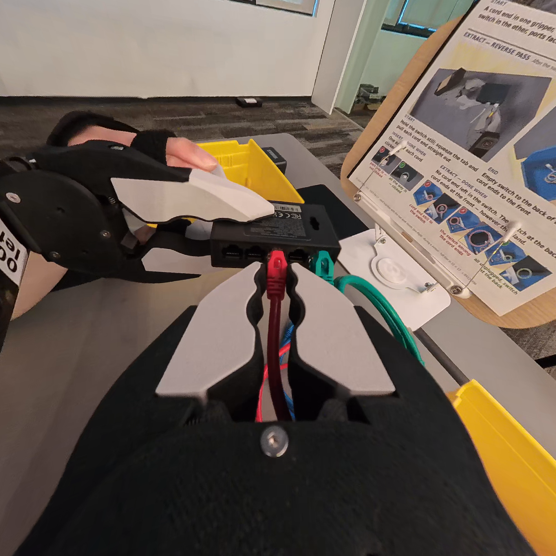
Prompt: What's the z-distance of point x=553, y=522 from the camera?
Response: Approx. 24.7 cm

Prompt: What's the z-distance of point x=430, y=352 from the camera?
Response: Approx. 39.8 cm

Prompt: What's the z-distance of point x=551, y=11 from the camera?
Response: Approx. 23.1 cm

